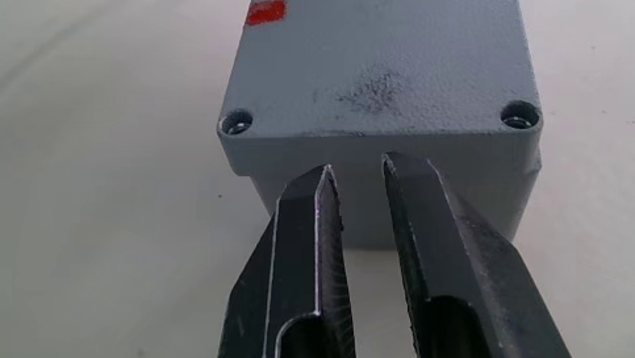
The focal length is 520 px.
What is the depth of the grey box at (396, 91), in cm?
10.9
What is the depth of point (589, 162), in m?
0.15
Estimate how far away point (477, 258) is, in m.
0.07
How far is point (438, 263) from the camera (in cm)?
6.6
